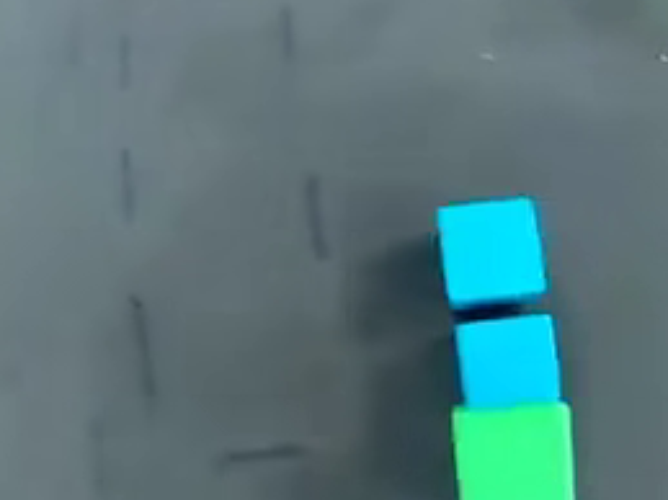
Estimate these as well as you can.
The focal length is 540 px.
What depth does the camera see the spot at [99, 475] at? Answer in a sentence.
That's 20.9 cm.
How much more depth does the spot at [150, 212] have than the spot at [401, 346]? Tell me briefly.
About 3.5 cm.
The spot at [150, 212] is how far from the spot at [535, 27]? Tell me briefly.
Close to 18.0 cm.
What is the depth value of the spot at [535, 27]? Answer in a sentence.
It's about 20.6 cm away.
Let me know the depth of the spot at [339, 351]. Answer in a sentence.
The depth is 19.7 cm.
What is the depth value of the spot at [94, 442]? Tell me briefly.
Depth: 21.3 cm.
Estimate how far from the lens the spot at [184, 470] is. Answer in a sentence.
That's 20.1 cm.
